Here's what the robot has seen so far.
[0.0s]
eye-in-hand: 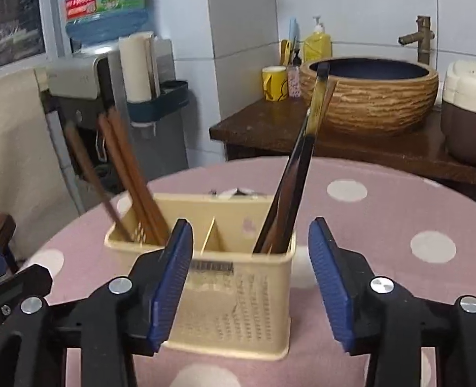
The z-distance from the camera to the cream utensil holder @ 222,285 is 222 mm.
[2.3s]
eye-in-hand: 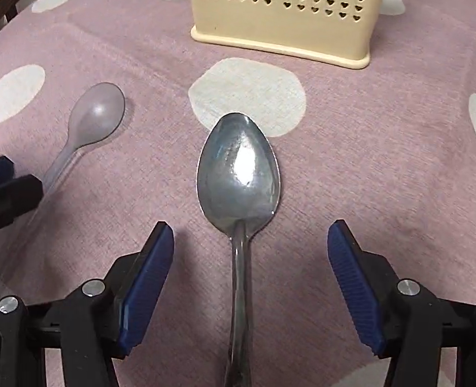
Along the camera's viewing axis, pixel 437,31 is 216 mm out.
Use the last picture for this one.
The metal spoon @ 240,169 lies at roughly 133 mm from the camera.
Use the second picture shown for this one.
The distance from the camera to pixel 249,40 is 198 mm.
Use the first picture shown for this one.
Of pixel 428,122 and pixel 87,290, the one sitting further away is pixel 428,122.
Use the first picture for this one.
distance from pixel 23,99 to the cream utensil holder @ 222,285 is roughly 953 mm
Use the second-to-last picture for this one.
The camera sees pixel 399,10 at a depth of 774 mm.
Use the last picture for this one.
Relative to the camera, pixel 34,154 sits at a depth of 162 mm.
